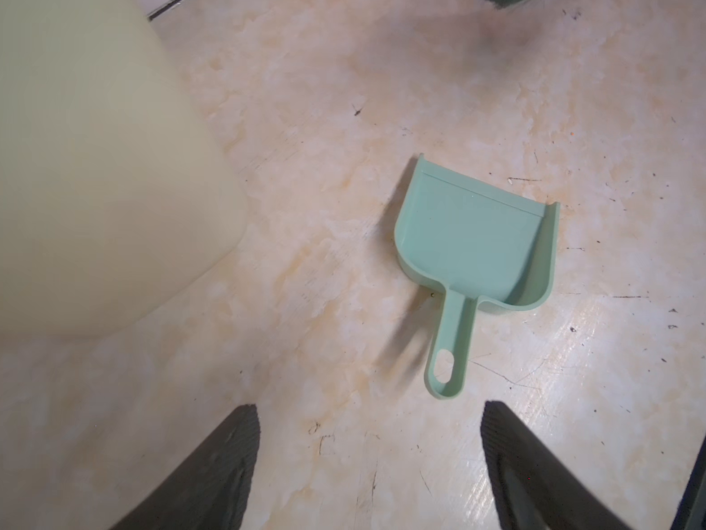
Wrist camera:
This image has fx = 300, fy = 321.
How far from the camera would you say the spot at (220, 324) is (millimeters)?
271
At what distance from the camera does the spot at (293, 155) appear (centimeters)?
31.9
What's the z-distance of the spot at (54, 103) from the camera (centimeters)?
10.9
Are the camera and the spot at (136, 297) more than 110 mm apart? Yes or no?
yes
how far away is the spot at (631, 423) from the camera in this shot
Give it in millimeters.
238
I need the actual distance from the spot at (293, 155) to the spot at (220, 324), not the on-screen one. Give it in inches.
6.8
